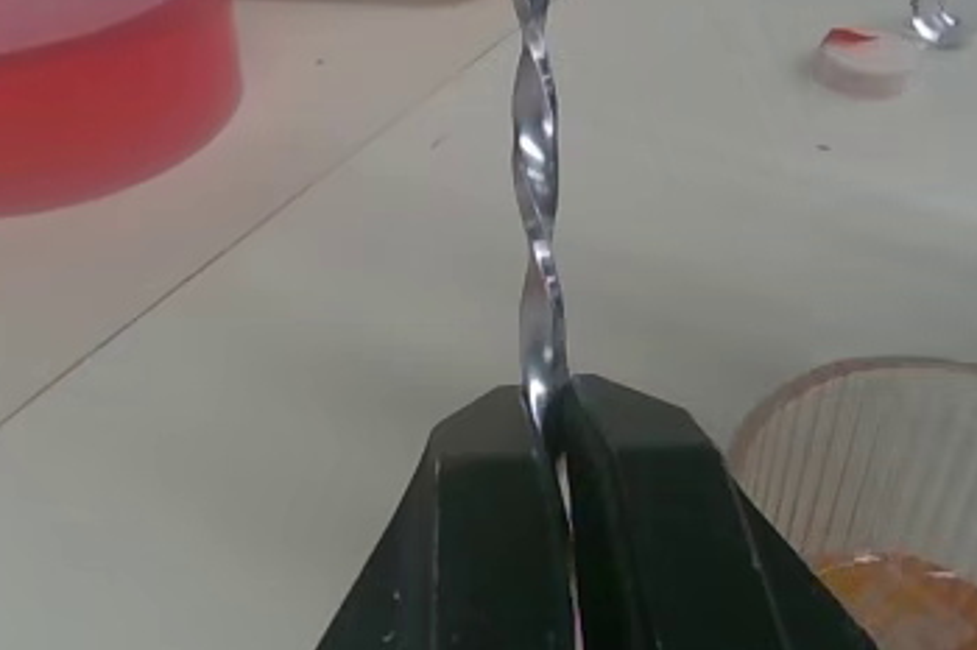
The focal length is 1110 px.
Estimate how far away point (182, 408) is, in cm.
32.2
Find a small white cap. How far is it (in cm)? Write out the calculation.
Location: (863, 65)
Opposite edges: (816, 62), (916, 62)
Span in pixels = 916 - 816 = 100 px
Real span ~ 3.7 cm
Depth = focal length * real span / span in pixels = 1110 * 3.7 / 100 = 41.1 cm
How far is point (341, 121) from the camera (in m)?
0.439
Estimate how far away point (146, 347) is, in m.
0.346
